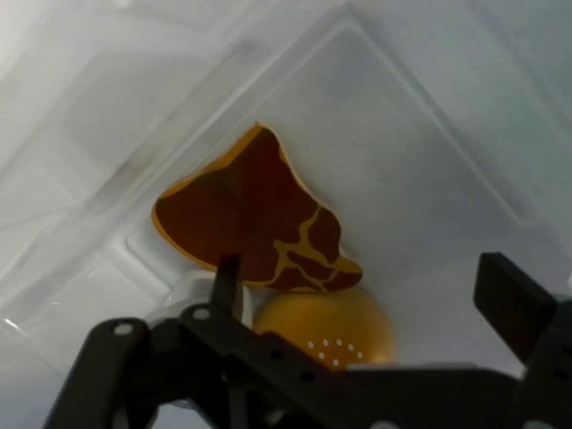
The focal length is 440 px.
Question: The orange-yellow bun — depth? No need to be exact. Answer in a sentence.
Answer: Along the camera's viewing axis, the orange-yellow bun is 20 centimeters out.

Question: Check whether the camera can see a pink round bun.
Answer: Nope.

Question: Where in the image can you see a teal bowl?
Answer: I can't tell, because I don't see any teal bowl.

